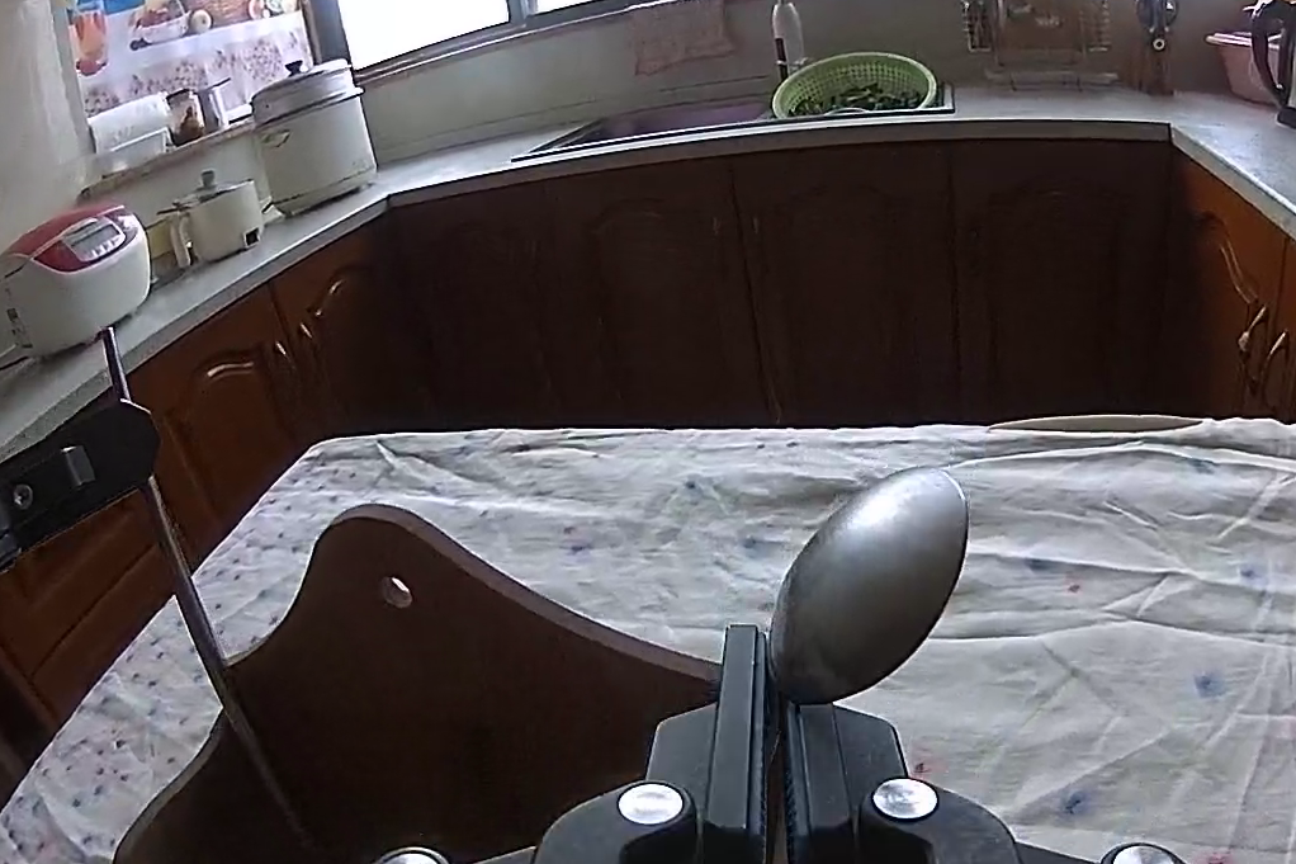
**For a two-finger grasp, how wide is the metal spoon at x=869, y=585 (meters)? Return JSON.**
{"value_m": 0.020}

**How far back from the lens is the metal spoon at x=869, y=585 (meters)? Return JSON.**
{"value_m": 0.098}

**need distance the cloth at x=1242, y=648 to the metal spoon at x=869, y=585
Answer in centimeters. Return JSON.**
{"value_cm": 27.6}

